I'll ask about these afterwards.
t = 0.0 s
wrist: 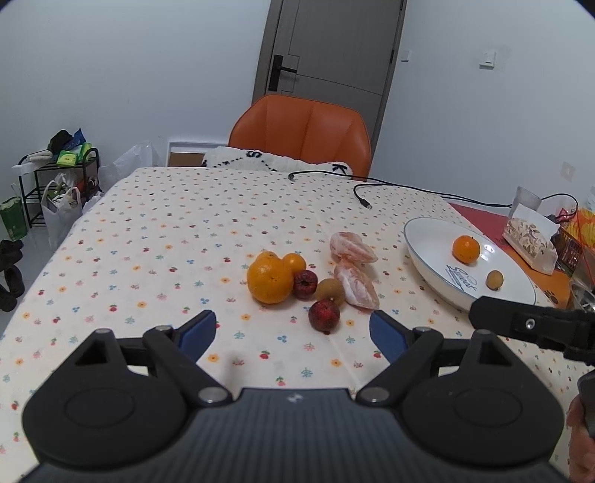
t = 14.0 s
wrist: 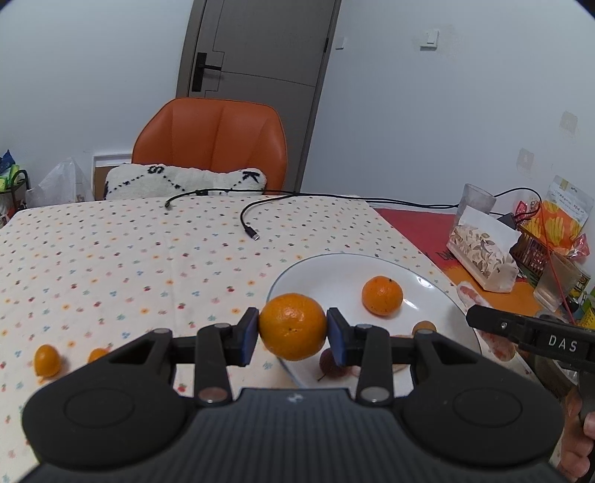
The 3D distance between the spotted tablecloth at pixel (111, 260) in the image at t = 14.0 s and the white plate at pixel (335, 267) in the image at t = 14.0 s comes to 258 millimetres.
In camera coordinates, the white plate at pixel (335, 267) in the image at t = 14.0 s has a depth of 295 millimetres.
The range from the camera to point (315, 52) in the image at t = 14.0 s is 1418 millimetres.
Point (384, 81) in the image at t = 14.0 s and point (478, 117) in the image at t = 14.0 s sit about 549 millimetres from each other.
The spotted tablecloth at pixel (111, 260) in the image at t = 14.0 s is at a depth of 273 millimetres.
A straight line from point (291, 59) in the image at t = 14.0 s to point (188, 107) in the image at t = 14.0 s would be 1019 millimetres long.
